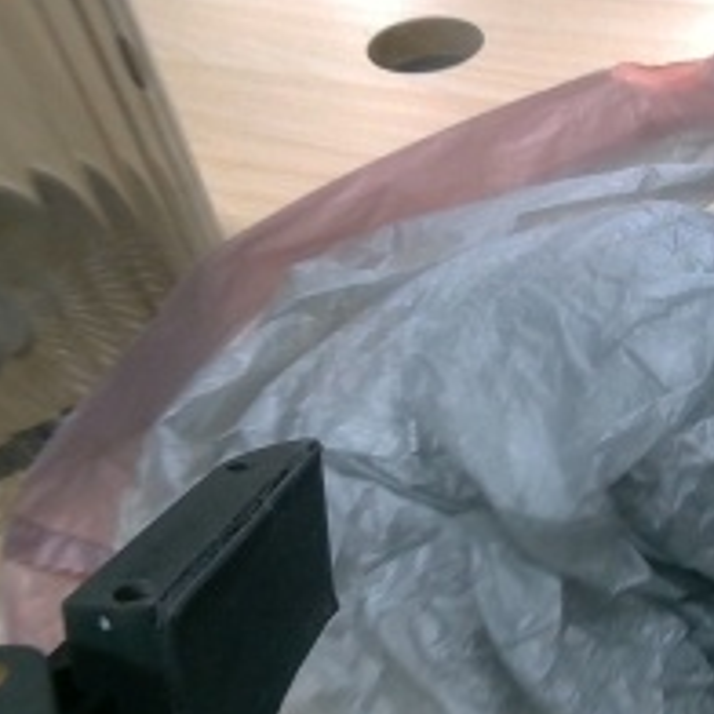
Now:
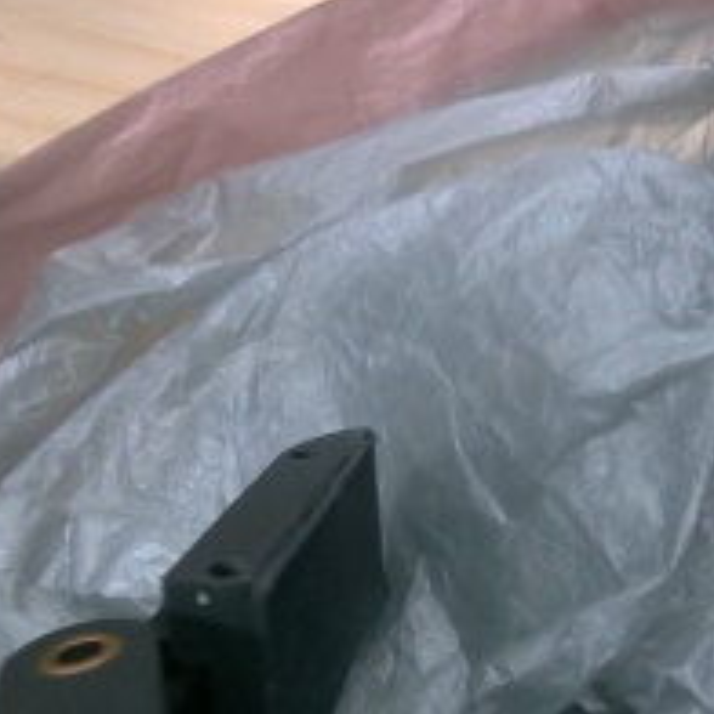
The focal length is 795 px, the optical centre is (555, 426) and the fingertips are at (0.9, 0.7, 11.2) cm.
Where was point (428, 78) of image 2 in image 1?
[532, 168]
